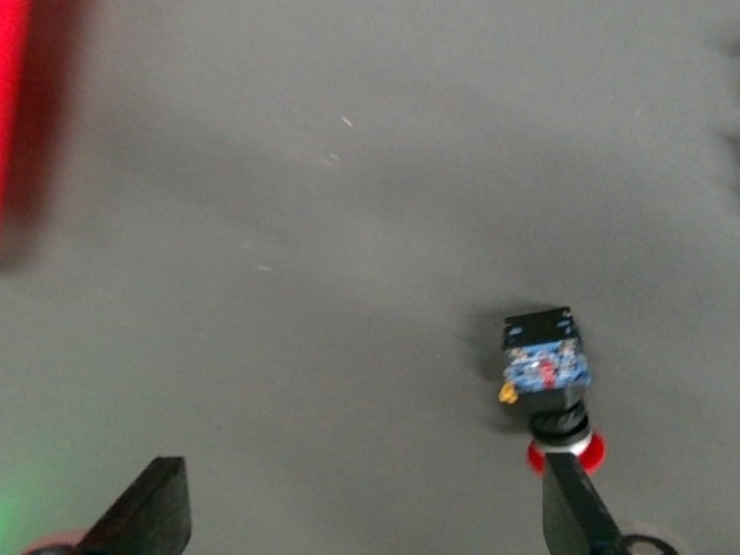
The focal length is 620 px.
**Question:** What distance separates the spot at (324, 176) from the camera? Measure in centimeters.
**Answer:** About 28.0 centimeters from the camera.

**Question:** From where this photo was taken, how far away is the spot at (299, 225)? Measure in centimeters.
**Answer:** Depth: 29.3 centimeters.

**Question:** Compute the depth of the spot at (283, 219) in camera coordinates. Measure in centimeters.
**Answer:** Roughly 29.3 centimeters from the viewpoint.

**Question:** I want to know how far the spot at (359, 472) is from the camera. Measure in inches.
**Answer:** About 14.0 inches from the camera.

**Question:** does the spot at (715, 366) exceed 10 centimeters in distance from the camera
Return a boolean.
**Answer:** True

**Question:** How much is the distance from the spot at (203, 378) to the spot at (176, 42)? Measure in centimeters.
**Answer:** About 17.6 centimeters apart.

